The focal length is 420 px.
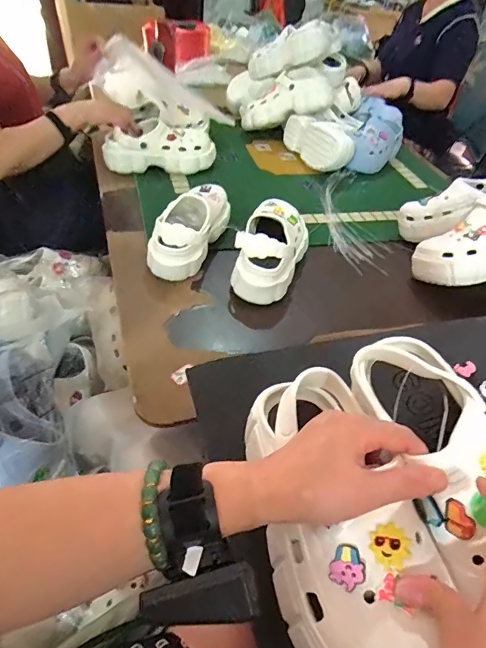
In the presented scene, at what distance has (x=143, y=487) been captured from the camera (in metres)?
0.269

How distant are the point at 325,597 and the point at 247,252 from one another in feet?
1.728

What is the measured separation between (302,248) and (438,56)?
1238 millimetres

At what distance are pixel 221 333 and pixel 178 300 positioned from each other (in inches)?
3.77

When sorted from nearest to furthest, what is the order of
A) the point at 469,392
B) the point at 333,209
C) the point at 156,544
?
the point at 156,544
the point at 469,392
the point at 333,209

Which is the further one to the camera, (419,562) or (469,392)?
(469,392)

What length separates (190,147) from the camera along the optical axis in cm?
103.9

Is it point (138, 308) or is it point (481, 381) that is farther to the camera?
point (138, 308)

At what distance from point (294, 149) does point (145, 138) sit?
43.3 centimetres

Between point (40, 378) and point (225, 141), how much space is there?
2.795ft

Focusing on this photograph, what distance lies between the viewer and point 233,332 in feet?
2.322

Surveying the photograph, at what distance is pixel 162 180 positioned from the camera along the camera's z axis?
3.401 feet

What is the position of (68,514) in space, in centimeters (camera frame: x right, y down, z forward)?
(-10.6, 11.6, 25.7)

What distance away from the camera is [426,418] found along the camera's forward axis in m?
0.377

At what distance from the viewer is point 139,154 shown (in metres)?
0.977

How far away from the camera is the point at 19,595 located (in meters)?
0.244

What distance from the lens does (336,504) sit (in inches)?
10.67

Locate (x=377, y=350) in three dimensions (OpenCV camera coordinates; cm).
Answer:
(11.6, 2.3, 36.6)

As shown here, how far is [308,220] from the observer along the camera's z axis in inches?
37.32

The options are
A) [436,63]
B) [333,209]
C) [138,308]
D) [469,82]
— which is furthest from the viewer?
[469,82]

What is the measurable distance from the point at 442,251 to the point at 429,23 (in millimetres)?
1226

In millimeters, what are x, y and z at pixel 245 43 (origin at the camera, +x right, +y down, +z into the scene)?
(10, -1340, 2017)

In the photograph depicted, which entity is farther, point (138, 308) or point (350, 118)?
point (350, 118)
